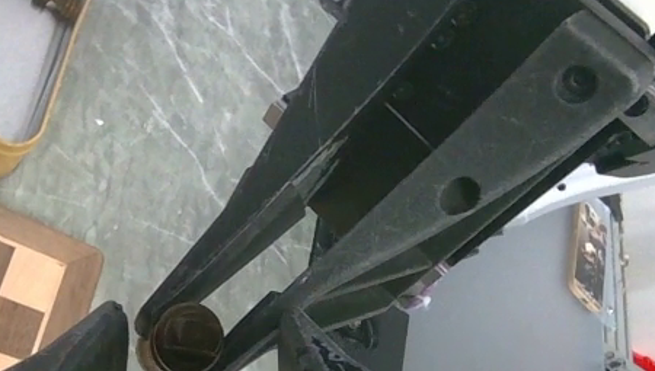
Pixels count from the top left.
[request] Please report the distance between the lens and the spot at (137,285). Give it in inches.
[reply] 16.6in
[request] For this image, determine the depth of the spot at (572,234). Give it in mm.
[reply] 874mm
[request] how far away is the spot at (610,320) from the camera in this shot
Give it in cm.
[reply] 88.0cm
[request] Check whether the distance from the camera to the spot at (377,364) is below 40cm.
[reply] No
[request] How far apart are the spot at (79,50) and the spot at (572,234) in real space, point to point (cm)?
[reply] 67.4cm
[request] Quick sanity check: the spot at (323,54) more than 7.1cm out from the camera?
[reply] Yes
